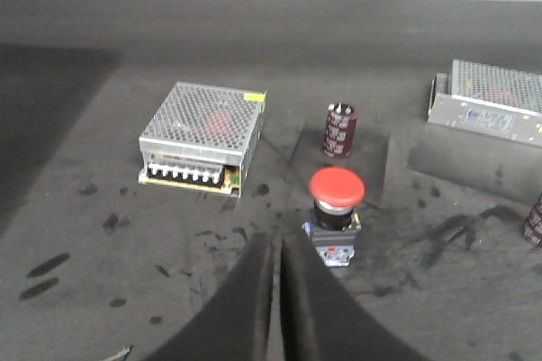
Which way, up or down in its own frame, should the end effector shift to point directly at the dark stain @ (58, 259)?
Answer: Down.
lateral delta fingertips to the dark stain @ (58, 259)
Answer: Left by 16.4 cm.
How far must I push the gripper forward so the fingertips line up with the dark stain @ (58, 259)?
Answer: 19.0 cm.
